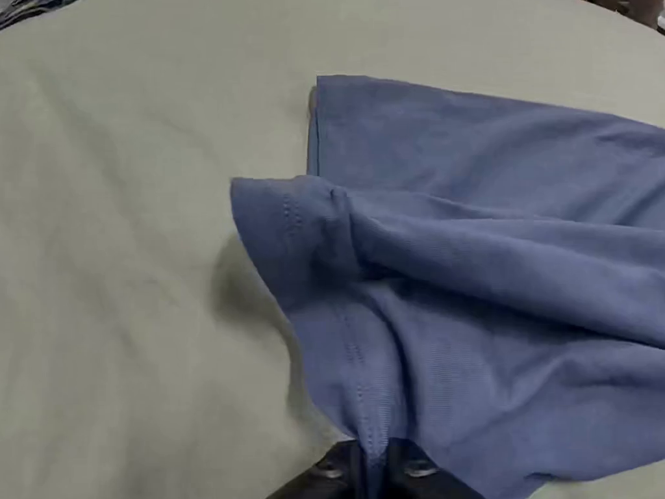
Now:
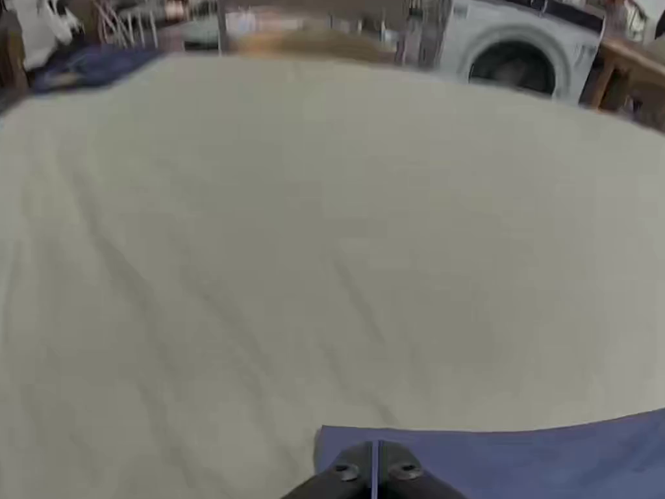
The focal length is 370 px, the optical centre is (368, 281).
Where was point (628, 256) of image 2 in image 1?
[620, 102]
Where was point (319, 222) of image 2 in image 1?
[289, 57]
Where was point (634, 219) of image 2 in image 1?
[623, 78]
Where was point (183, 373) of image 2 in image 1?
[142, 189]
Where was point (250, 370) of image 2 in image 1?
[214, 174]
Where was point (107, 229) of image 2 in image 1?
[73, 96]
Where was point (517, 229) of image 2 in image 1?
[501, 65]
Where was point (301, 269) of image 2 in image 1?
[271, 91]
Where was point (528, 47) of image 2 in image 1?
out of view
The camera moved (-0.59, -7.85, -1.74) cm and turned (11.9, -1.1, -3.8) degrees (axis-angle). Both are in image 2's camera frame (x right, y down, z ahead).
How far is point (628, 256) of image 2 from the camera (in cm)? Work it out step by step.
Match in image 1: (620, 102)
Lens distortion: too large to triangulate
Estimated depth ≈ 35.3 cm
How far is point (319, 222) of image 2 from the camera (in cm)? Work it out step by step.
Match in image 1: (289, 57)
Lens distortion: too large to triangulate
Estimated depth ≈ 31.7 cm
